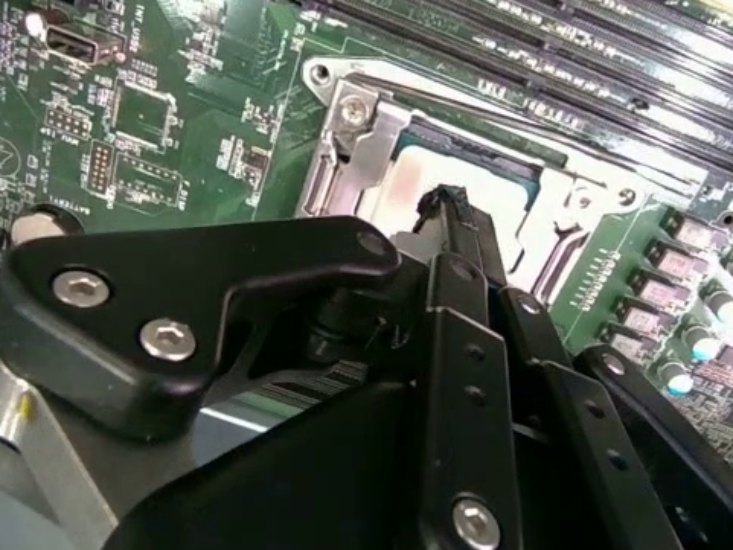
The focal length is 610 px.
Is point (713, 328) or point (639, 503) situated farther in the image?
point (713, 328)

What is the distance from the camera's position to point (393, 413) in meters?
0.086

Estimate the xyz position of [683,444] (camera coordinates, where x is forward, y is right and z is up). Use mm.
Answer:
(103, 56, -30)

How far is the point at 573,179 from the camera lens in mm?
166

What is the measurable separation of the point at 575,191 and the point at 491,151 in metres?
0.027

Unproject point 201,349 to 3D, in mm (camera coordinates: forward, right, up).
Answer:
(76, -20, -9)

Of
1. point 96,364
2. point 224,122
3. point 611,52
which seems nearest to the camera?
point 96,364

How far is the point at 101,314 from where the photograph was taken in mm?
75

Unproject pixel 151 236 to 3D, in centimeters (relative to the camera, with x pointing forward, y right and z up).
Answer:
(9.1, -3.1, 0.6)

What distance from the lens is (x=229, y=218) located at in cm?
19.1

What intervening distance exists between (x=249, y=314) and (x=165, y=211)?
0.110 meters

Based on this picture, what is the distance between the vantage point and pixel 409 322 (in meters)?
0.112

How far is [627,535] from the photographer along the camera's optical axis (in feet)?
0.231

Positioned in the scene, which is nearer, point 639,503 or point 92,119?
point 639,503

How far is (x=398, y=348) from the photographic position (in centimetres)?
10.8

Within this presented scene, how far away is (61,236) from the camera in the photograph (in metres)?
0.083

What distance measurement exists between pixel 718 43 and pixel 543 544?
0.140 m

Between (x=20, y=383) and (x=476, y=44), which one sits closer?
(x=20, y=383)

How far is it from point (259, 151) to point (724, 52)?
0.131 meters

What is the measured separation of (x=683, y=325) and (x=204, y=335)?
6.52 inches

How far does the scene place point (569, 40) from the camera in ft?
0.506

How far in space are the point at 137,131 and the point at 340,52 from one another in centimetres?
6.5

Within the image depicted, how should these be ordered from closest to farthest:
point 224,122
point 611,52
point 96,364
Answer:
point 96,364, point 611,52, point 224,122
